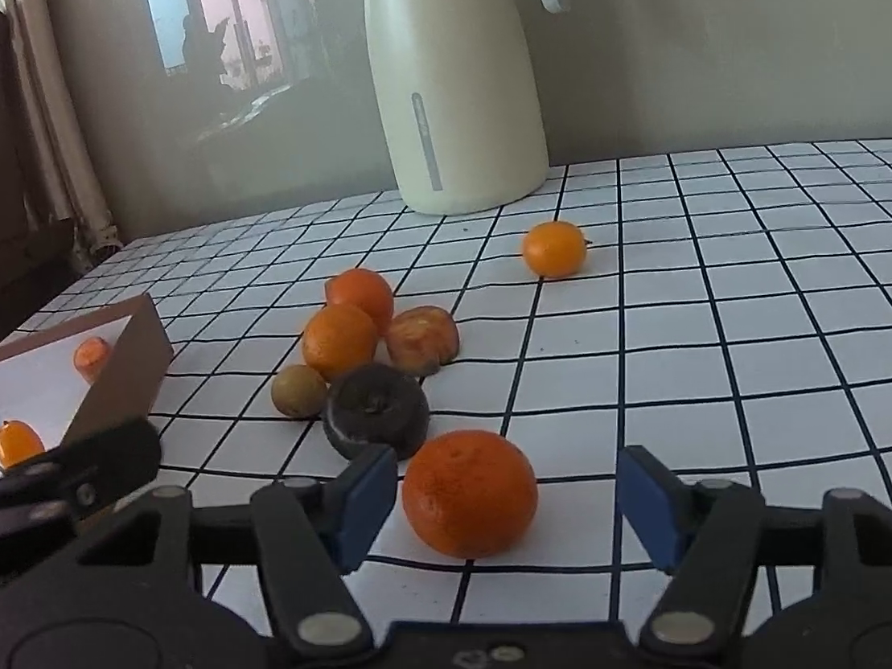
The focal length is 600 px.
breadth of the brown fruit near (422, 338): 35 millimetres
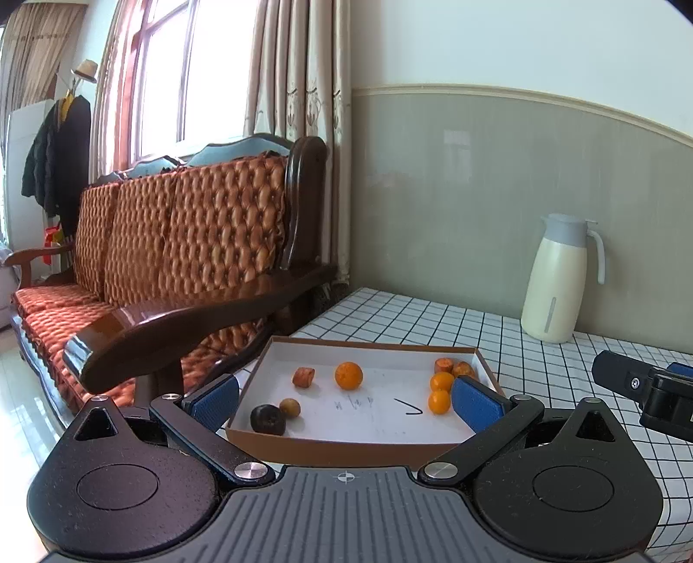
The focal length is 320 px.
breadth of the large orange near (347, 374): 39 millimetres
